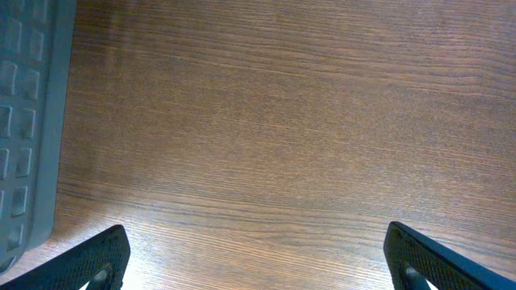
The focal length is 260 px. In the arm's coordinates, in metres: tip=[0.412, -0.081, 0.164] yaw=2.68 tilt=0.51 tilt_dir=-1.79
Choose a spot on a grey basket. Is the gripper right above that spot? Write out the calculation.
Grey basket: at (36, 20)
Going straight down, the gripper lands at: (279, 185)
Offset right in the image ≈ -0.225 m
Offset up in the image ≈ 0.153 m
Image right, in the arm's axes = (cos(yaw), sin(yaw)) = (cos(2.68), sin(2.68)) = (-0.895, 0.445)
Image up, in the arm's axes = (-sin(yaw), cos(yaw)) = (-0.445, -0.895)
Move = offset right * image right + offset up * image up = -0.225 * (-0.895, 0.445) + 0.153 * (-0.445, -0.895) = (0.133, -0.237) m
Target = tip + move = (0.412, -0.081) + (0.133, -0.237) = (0.545, -0.318) m
Length of the move = sqrt(0.133^2 + (-0.237)^2) = 0.272 m
Lined up (within 0.02 m)? 0.272 >= 0.02, so no
